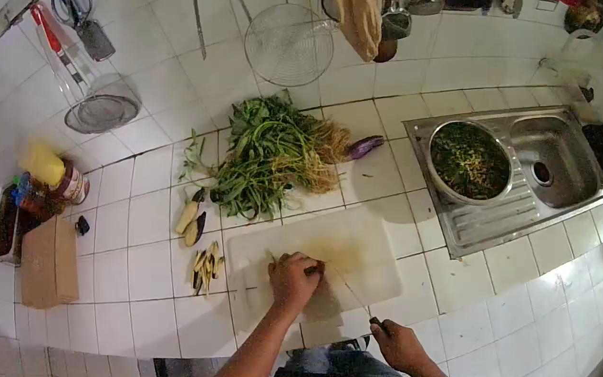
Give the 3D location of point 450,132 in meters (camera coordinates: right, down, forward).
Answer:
(0.394, -0.154, 0.707)

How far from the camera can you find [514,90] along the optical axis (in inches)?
28.41

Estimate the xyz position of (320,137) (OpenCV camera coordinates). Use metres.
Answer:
(0.046, -0.125, 0.716)

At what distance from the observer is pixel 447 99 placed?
2.554 feet

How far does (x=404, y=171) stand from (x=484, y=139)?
0.243 metres

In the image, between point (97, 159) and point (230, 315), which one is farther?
point (97, 159)

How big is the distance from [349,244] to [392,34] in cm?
48.9

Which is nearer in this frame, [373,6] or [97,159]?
[373,6]

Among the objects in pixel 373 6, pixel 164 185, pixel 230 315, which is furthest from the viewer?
pixel 164 185

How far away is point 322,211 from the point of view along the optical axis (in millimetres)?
701

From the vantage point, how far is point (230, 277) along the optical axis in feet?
2.162

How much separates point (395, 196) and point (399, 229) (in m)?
0.087

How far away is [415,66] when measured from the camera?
0.715 metres

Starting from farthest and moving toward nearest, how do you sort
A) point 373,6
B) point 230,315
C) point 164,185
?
1. point 164,185
2. point 230,315
3. point 373,6

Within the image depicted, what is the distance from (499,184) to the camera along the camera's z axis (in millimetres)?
642

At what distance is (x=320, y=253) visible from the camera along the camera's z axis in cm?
66.0

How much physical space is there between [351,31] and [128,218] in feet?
2.499

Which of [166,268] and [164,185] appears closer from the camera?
[166,268]

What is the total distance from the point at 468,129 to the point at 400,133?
190 mm

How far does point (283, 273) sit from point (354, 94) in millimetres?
513

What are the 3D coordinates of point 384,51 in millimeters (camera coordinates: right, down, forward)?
(188, -323, 618)

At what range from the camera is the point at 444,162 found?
0.689 m

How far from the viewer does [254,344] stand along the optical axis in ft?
1.577
